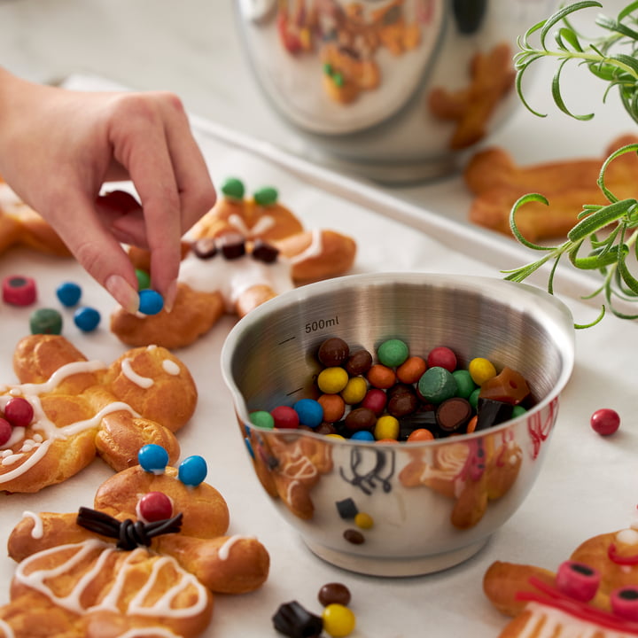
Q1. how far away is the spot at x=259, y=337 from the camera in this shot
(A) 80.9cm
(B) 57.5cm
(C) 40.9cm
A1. B

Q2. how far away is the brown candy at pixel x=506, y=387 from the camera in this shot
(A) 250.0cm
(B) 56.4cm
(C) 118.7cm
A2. B

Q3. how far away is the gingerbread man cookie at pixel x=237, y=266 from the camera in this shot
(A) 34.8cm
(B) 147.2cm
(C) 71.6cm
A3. C

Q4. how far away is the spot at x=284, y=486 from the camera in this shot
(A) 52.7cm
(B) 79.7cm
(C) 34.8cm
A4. A

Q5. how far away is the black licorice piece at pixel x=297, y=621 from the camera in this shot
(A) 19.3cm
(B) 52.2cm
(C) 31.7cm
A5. B

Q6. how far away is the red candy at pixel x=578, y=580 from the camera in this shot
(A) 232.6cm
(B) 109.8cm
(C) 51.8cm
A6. C

